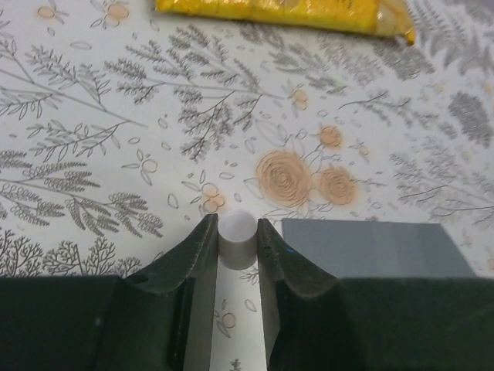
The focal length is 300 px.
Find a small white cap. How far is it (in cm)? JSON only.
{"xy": [237, 224], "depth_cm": 13.8}
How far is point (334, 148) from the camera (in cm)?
22.2
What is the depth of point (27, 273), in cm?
13.6
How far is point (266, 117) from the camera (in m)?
0.211
